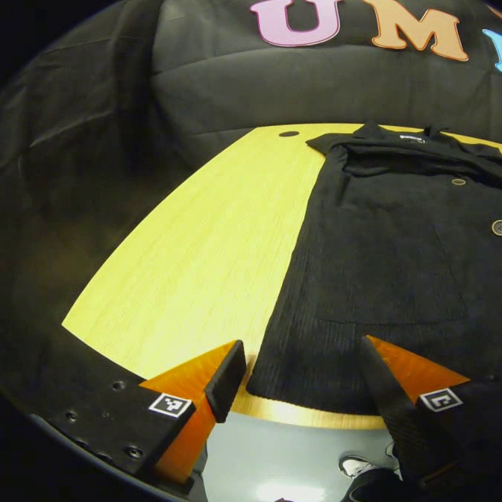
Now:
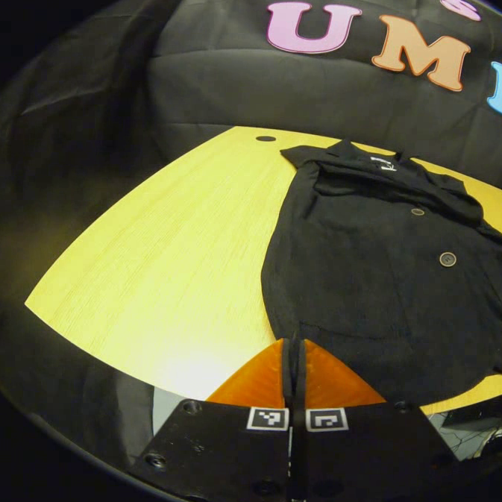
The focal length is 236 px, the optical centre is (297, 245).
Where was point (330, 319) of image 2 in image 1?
[380, 310]
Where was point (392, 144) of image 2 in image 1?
[418, 121]
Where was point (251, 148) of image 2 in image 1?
[275, 144]
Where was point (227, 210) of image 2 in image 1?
[258, 207]
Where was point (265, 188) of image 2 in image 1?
[294, 180]
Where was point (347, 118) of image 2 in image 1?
[366, 102]
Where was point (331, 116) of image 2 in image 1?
[349, 103]
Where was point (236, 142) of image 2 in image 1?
[259, 141]
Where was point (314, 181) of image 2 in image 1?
[344, 164]
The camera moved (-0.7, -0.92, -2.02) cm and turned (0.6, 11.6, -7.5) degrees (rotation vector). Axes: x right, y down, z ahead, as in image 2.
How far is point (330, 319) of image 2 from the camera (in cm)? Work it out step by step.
In image 1: (380, 310)
Lens distortion: too large to triangulate
Estimated depth ≈ 17.6 cm
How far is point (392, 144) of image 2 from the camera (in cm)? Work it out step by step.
In image 1: (418, 121)
Lens distortion: too large to triangulate
Estimated depth ≈ 68.7 cm
